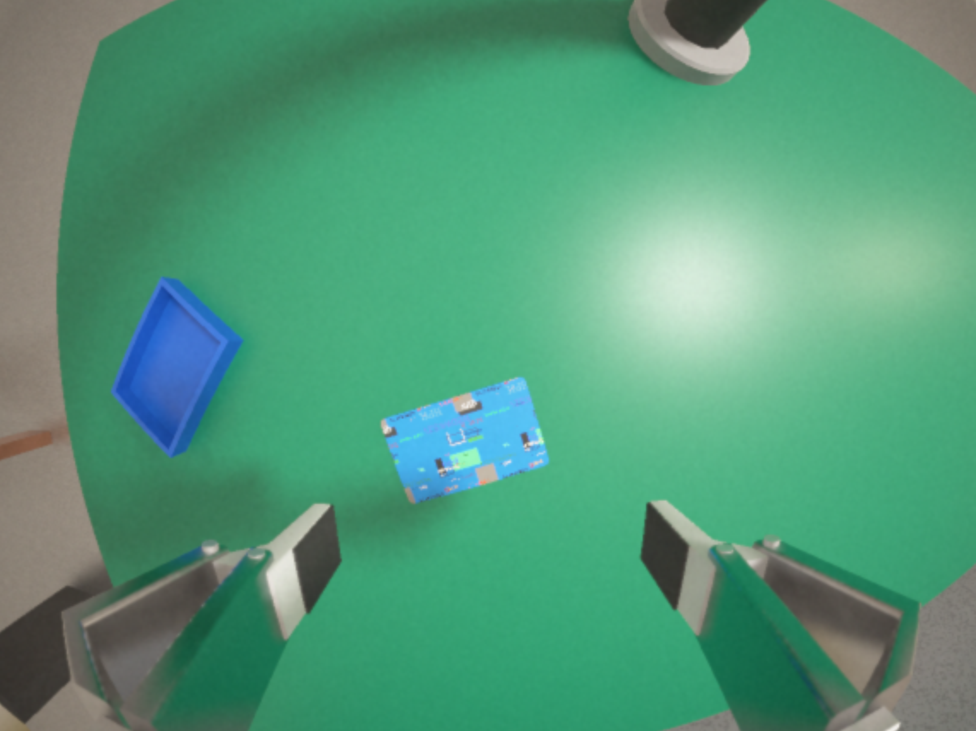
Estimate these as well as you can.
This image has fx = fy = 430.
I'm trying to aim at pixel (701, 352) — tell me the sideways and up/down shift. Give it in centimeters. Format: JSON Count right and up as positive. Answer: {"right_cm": 13.0, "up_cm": 5.4}
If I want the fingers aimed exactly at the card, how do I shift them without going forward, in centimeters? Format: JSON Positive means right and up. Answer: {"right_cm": -1.4, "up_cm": 0.4}
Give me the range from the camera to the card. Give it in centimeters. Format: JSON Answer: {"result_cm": 24.1}
